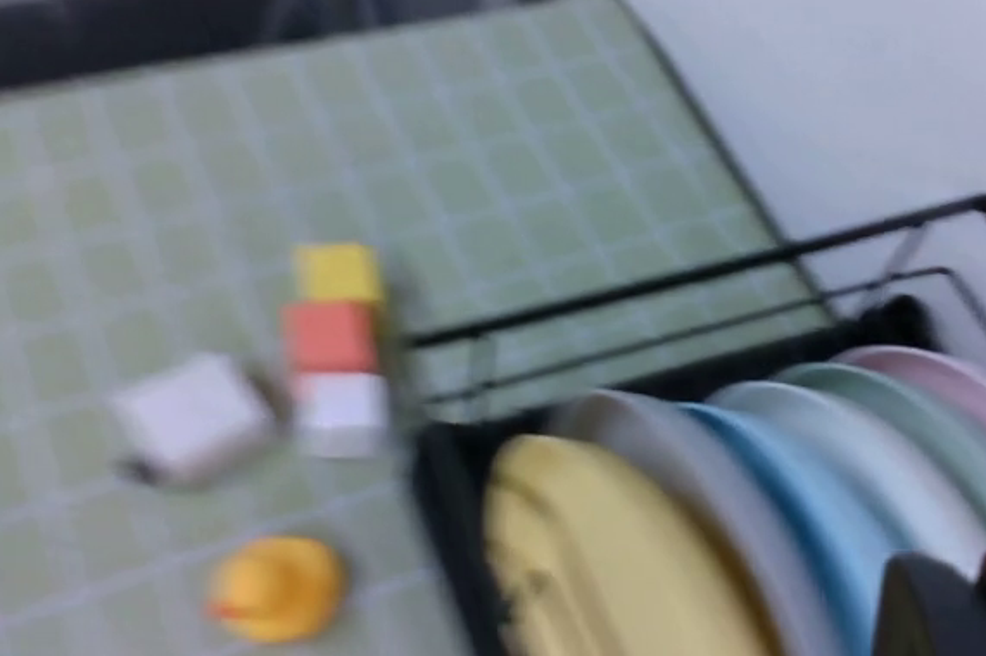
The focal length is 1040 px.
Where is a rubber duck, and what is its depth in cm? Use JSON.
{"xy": [278, 591], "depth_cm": 46.2}
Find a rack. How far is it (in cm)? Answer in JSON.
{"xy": [876, 309], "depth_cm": 57.3}
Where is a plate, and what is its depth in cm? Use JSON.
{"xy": [634, 427], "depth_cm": 37.6}
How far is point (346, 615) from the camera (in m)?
0.489
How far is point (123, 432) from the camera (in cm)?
52.2
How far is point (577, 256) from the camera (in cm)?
60.6
